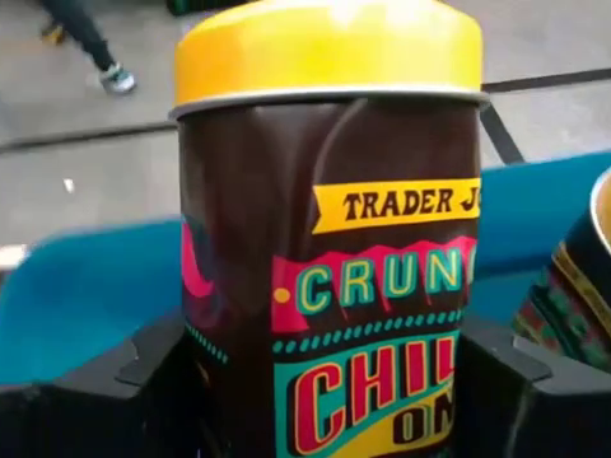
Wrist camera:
direct distance the yellow lid at (330,51)–the surface at (232,178):
0.02 m.
the yellow lid at (330,51) observed depth:
0.06 m.
Euclidean distance the surface at (23,87) to the surface at (486,234):
2.47 m.
the surface at (80,104) depth:
1.86 m.
range delta the surface at (144,32) minus the surface at (486,234):
2.08 m.
Distance (the surface at (80,104), the surface at (74,149)):
0.33 m.
distance to the surface at (133,56) minus distance to the surface at (232,178):
2.04 m.
